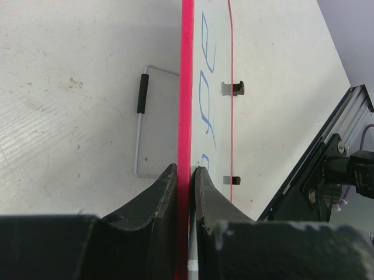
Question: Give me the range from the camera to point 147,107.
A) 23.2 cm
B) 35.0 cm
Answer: B

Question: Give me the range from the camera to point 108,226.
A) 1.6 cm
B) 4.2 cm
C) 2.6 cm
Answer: B

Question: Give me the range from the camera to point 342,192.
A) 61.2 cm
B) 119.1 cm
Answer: A

